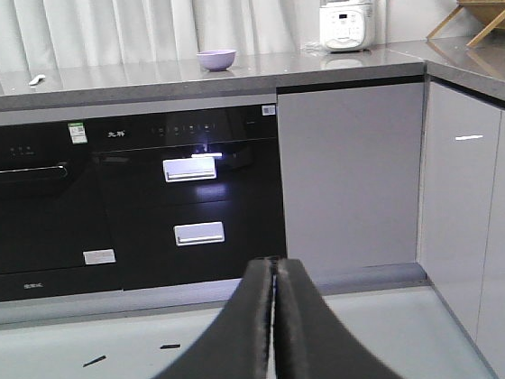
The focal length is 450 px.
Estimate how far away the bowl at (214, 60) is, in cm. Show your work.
Physical size ≈ 11.3 cm
Endpoints: (198, 60), (234, 60)
Size in pixels = 234 − 198 = 36 px
Distance from the camera = focal length × physical size ÷ size in pixels = 450 × 11.3 ÷ 36 = 141.2 cm
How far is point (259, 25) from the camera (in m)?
1.90
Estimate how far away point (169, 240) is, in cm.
153.2
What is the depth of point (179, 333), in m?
1.53
